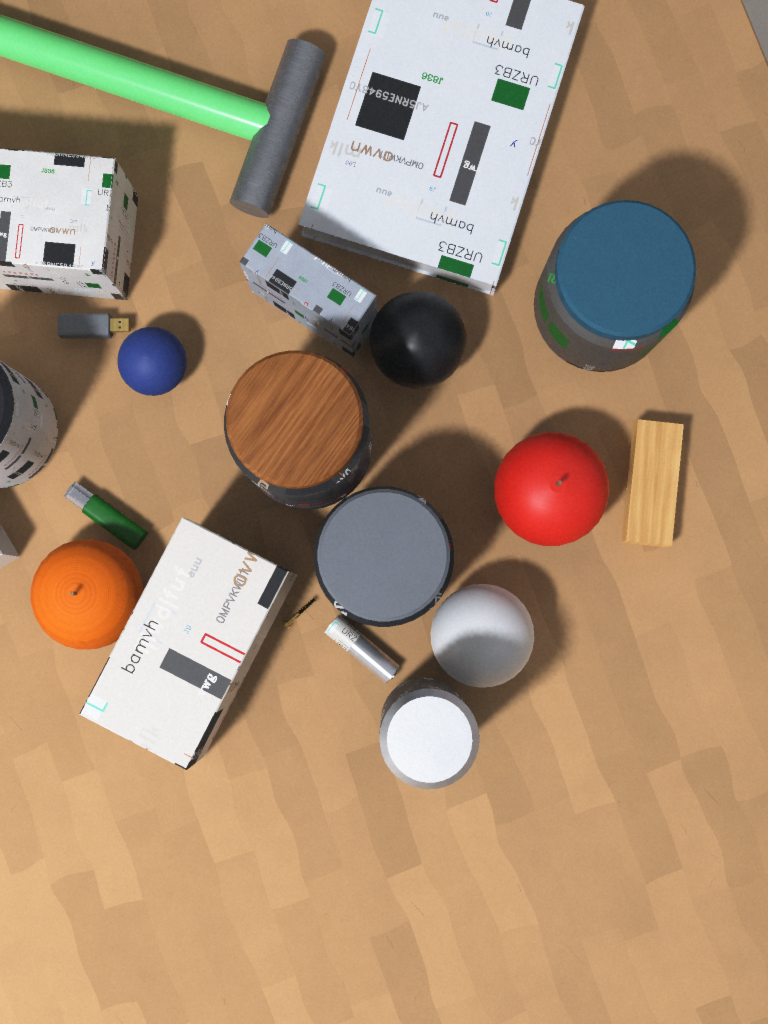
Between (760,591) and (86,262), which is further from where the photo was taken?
(760,591)

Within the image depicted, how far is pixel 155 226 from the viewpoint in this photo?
868mm

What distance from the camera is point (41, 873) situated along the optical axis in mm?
838

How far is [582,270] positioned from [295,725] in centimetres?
32.8

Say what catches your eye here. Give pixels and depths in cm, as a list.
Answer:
- ball (417,340): 80.2 cm

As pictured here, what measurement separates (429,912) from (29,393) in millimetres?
399

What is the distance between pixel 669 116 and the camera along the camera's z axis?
0.872m

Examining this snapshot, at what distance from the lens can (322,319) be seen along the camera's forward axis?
0.798 meters

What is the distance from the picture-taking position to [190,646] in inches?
30.52

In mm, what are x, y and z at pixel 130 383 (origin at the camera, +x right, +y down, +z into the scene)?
(-156, -79, 830)

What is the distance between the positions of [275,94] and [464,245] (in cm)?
15.3

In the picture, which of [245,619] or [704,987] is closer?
[245,619]

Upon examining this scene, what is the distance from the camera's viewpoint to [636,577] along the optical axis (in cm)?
85.0

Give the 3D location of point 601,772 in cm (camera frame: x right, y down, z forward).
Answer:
(13.6, 16.2, 84.1)

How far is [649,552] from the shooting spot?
0.851 metres

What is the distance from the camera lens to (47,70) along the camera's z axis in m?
0.862

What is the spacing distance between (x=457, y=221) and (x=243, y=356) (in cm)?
16.0

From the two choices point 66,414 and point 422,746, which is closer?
point 422,746
